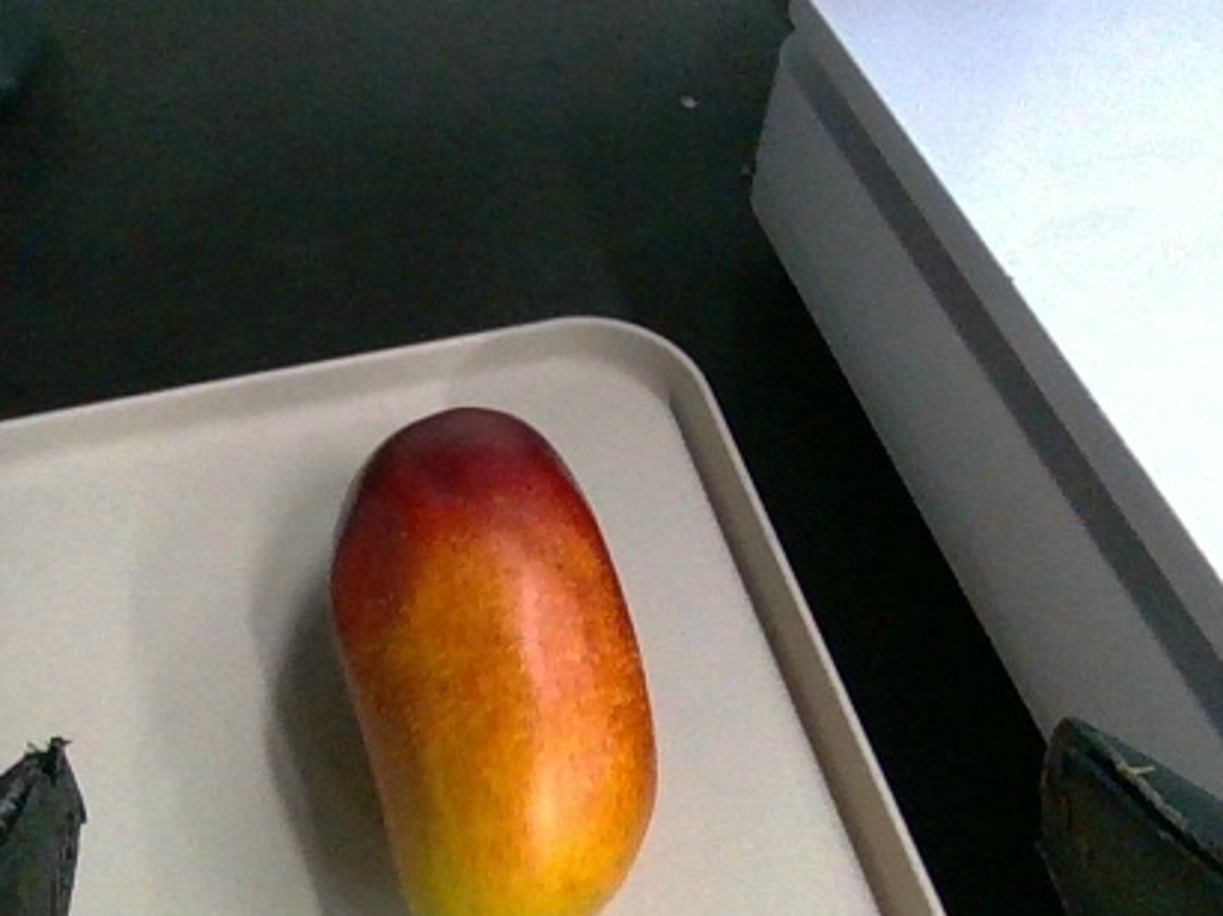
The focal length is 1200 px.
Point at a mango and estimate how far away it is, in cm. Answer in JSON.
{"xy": [495, 679], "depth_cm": 21.8}
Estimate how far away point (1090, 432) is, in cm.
21.0
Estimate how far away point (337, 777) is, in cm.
26.7
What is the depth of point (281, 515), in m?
0.313
